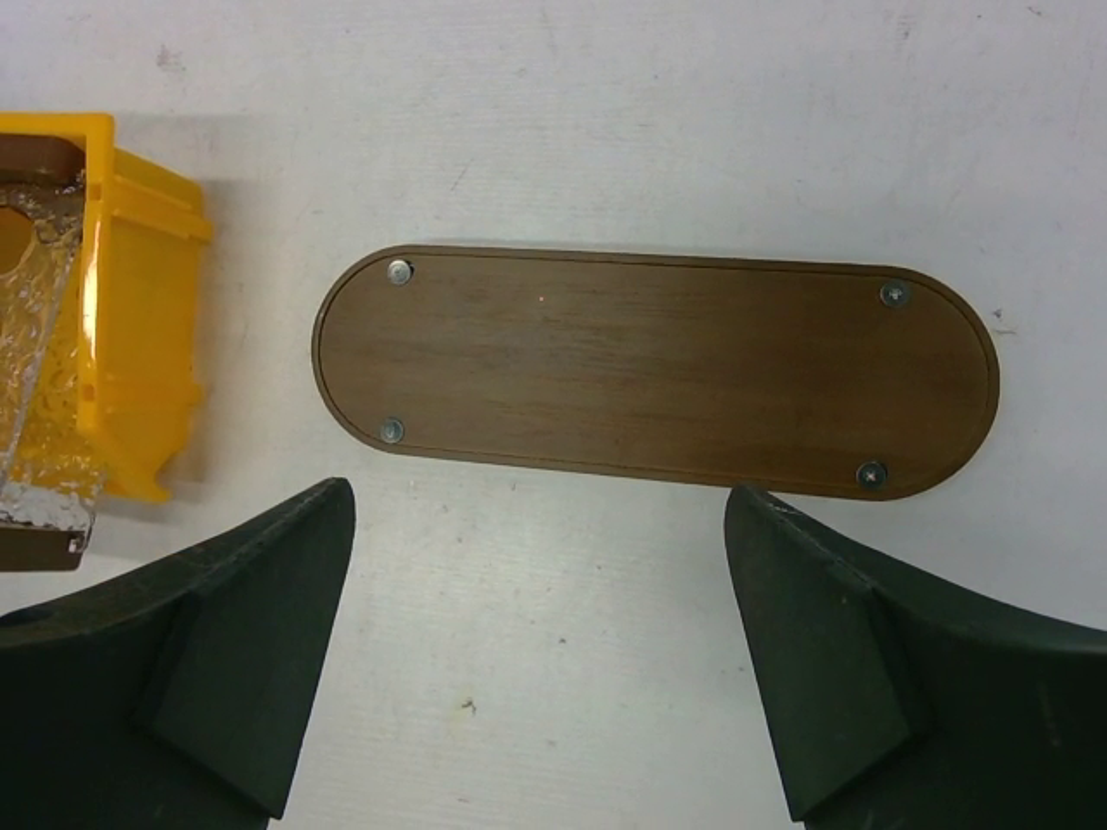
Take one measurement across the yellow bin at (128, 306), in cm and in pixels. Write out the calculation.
True size ≈ 17.7 cm
Opposite edges: (103, 115), (121, 495)
Size in pixels = √((121 - 103)² + (495 - 115)²) = 380 px
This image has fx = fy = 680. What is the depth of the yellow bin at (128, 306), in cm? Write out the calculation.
Depth = focal length × true size / size in pixels = 680 × 17.7 / 380 = 31.7 cm
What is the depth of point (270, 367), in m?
0.364
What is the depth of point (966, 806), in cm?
6.9
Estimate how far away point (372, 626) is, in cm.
35.5
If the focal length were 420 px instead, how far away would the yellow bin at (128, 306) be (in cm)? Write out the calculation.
Depth = focal length × true size / size in pixels = 420 × 17.7 / 380 = 19.6 cm
